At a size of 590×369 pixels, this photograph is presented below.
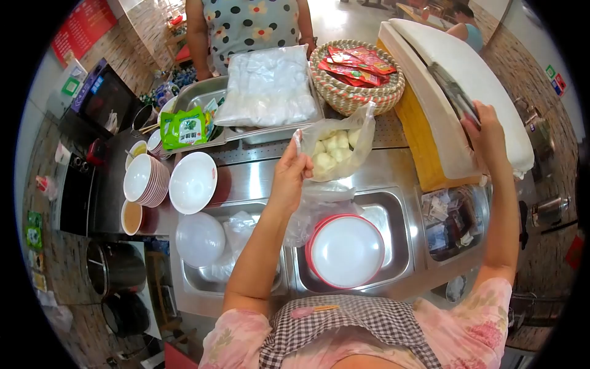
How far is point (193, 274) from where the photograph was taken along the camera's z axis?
447 mm

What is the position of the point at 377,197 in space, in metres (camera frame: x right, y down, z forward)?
(0.231, 0.035, 0.549)

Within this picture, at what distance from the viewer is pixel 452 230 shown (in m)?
0.474

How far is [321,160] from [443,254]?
512mm

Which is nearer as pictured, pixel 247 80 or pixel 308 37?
pixel 247 80

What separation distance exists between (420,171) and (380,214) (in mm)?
176

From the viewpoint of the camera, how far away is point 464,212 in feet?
1.577

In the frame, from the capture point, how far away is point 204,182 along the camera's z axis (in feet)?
1.669

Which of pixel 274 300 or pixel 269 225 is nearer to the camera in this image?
pixel 269 225

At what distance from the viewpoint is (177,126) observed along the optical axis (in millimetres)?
508

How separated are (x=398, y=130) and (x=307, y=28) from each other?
69.7 cm

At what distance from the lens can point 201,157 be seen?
1.592ft

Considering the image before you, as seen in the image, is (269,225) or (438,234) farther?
(438,234)

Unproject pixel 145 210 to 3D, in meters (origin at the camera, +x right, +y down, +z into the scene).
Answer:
(-0.601, 0.093, 0.537)

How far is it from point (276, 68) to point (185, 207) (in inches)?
20.06

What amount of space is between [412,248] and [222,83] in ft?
2.764

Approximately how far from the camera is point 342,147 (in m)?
0.490

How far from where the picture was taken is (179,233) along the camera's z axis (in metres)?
0.421

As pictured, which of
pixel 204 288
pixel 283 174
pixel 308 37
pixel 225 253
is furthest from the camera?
pixel 308 37

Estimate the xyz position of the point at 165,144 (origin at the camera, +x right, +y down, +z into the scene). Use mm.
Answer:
(-439, -134, 483)

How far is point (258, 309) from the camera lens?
29.2cm

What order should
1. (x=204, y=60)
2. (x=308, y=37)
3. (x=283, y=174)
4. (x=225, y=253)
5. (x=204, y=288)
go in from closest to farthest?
1. (x=283, y=174)
2. (x=204, y=288)
3. (x=225, y=253)
4. (x=204, y=60)
5. (x=308, y=37)

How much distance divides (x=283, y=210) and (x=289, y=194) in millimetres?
29
